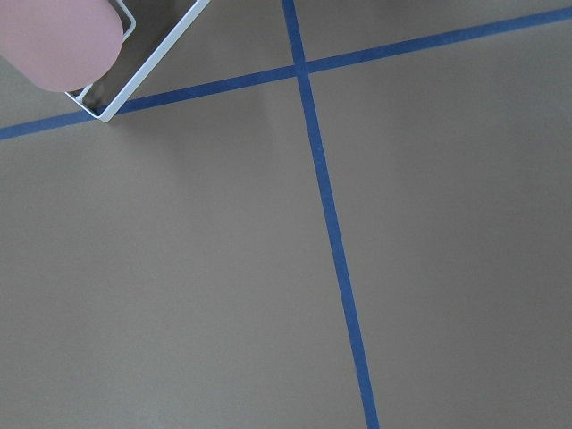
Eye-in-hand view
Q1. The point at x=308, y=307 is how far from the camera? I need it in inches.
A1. 13.6

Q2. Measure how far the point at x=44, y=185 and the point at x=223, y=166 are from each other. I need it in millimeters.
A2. 154

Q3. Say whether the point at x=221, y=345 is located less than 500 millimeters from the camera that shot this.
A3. yes

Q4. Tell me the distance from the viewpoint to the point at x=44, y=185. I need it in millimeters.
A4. 352

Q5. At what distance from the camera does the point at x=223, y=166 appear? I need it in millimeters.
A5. 347

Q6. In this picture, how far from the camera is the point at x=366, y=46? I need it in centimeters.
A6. 34.3

